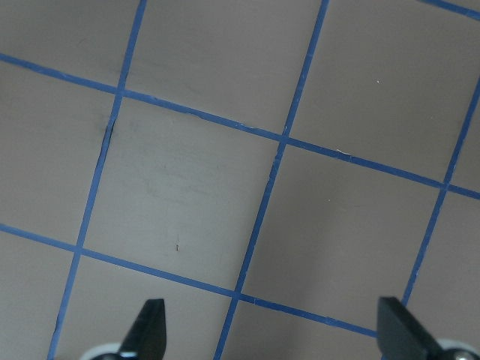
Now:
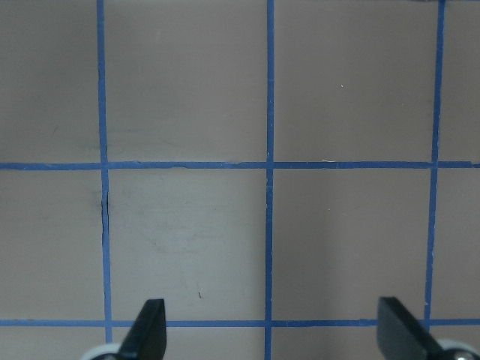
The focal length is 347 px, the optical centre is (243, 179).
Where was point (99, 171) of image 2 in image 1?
[113, 95]
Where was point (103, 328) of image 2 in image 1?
[71, 253]
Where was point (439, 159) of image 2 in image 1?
[451, 182]
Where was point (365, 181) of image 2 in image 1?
[373, 182]
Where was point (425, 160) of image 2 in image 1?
[437, 180]
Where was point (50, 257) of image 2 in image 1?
[39, 167]
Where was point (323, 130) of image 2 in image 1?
[346, 120]
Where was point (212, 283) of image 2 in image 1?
[193, 240]
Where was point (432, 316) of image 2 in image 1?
hidden
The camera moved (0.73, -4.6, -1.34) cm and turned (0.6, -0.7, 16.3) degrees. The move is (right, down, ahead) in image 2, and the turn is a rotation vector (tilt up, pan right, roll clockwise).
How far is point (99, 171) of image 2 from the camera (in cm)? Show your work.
Match in image 1: (113, 95)
Lens distortion: small
With the camera's turn undone = (113, 95) rotated by (-0.6, 0.7, -16.3) degrees = (100, 138)
Parallax in y = 138 − 171 = -33 px
Pixels from centre = 138 − 179 = -41 px
Depth = (focal length × move down − pixels from centre × move ahead) / parallax = (347 × (-4.6) − (-41) × (-1.34)) / (-33) = (-1596.2 − 54.94) / (-33) = -1651.14 / (-33) = 50.0 cm
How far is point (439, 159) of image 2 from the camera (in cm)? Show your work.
Match in image 1: (451, 182)
Lens distortion: small
With the camera's turn undone = (451, 182) rotated by (-0.6, 0.7, -16.3) degrees = (450, 126)
Parallax in y = 126 − 159 = -33 px
Pixels from centre = 126 − 179 = -53 px
Depth = (focal length × move down − pixels from centre × move ahead) / parallax = (347 × (-4.6) − (-53) × (-1.34)) / (-33) = (-1596.2 − 71.02) / (-33) = -1667.22 / (-33) = 50.5 cm
